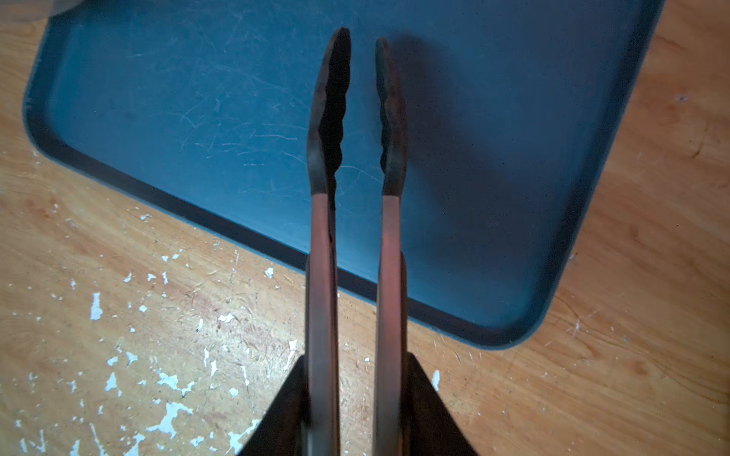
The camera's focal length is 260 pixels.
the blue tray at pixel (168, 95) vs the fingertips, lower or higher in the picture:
higher
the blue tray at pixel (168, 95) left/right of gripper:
left
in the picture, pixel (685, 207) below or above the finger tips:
above
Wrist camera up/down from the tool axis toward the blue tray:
up
